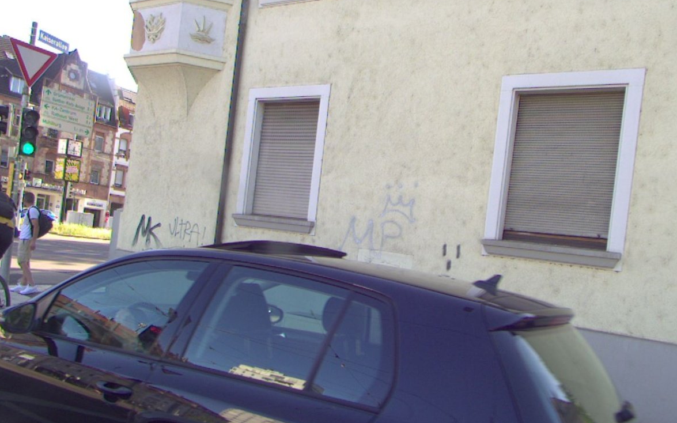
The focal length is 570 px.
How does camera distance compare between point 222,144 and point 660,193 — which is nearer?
point 660,193

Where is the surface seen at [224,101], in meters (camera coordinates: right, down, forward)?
(-1.84, -1.69, 9.36)

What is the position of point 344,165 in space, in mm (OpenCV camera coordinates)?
(89, -617, 8000)

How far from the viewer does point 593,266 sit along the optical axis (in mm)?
6085

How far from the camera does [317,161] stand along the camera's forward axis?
8.23 m

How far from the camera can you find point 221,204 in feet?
29.5

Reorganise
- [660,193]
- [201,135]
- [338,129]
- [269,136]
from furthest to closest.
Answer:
[201,135], [269,136], [338,129], [660,193]

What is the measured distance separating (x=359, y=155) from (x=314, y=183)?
31.0 inches

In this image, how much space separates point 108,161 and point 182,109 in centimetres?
6199

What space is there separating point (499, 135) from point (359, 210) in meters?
2.08

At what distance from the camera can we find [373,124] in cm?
779

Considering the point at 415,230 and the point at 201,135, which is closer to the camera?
the point at 415,230

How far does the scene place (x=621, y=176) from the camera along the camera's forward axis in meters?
6.09

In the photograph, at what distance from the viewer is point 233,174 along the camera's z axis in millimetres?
9092

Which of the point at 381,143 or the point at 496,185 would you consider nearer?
the point at 496,185

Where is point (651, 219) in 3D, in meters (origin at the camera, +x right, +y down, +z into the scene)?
(3.28, 0.08, 5.90)

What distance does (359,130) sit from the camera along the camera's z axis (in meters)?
7.92

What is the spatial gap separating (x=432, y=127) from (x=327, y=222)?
1934 millimetres

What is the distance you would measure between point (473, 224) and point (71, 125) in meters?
8.07

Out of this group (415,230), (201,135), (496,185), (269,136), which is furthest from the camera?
(201,135)

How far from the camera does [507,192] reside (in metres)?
6.86

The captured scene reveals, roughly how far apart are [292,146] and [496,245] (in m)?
3.55

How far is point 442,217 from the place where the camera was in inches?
282
